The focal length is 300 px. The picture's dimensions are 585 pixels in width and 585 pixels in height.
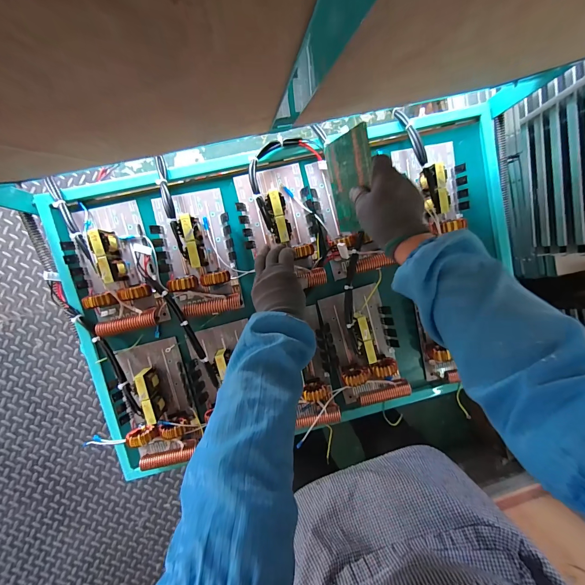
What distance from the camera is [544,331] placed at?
277 mm

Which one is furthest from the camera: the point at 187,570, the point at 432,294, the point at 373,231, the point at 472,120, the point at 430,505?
the point at 472,120

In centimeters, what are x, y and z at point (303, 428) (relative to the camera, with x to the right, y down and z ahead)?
(2.0, 25.4, 55.4)

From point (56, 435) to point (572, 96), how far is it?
5.172ft

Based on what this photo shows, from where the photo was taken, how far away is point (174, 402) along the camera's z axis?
569mm

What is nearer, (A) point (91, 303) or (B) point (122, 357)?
(A) point (91, 303)

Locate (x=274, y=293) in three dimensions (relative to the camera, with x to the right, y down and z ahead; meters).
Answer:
(-0.027, 0.001, 0.453)

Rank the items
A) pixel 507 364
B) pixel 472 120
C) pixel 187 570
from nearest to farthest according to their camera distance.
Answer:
1. pixel 187 570
2. pixel 507 364
3. pixel 472 120

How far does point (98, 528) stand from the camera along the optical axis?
103.9 cm

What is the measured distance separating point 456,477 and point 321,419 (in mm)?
248

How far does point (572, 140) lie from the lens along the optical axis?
20.69 inches

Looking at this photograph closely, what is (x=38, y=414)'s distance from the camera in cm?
96.6

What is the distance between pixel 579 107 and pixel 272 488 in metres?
0.749

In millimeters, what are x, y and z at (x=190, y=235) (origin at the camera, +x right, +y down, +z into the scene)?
(-171, -96, 502)

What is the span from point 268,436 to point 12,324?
3.528 ft

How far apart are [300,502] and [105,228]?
0.613m

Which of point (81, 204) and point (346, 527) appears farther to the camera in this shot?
point (81, 204)

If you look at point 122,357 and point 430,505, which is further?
point 122,357

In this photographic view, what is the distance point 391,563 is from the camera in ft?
1.395

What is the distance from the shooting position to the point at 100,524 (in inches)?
40.89

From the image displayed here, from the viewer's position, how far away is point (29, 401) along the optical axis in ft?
3.160

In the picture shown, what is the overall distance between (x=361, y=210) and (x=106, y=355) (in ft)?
1.612

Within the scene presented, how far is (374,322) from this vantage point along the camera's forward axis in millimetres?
606
